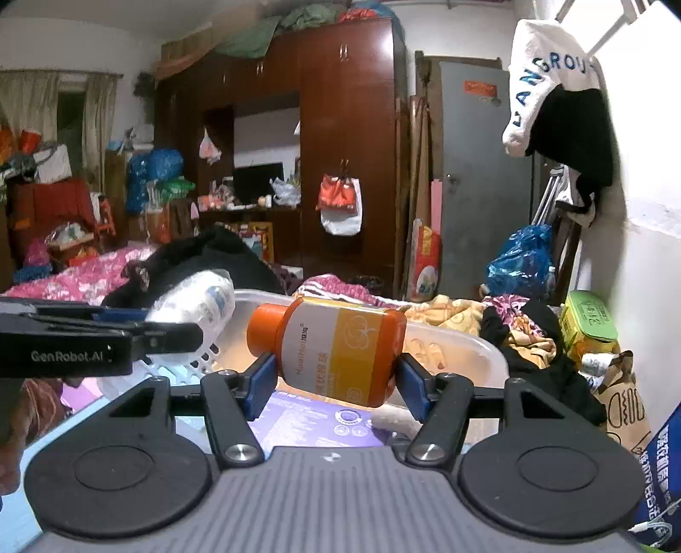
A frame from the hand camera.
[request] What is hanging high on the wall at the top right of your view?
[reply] It's a white and black piece of clothing with blue lettering.
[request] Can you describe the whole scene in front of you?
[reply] I'm in a cluttered room, with my black gripper holding an orange bottle in front of a white plastic basket. Another black gripper reaches in from the left, holding something in clear plastic. Behind them are piles of clothes and fabric, a tall brown wardrobe and a grey door.
[request] How much distance separates the camera from the brown wardrobe located at <341, 149>? Roughly is fine.
[reply] 220 cm
[request] For the green tin located at <590, 319> and point <194, 148>, whose distance to the camera is larger?
[reply] point <194, 148>
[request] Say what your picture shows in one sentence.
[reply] It shows a gripper holding an orange bottle by a white basket in a messy, crowded room.
[request] is the white slotted plastic basket located at <460, 353> further away than 50 cm from cam
Return a boolean.
[reply] false
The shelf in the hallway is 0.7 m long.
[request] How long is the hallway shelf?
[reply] 0.7 m
